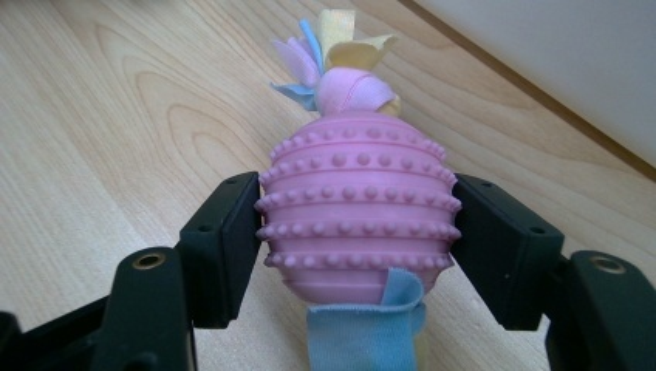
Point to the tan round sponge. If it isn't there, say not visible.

not visible

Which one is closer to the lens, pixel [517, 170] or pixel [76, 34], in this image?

Pixel [517, 170]

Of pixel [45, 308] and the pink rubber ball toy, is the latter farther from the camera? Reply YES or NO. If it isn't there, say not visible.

NO

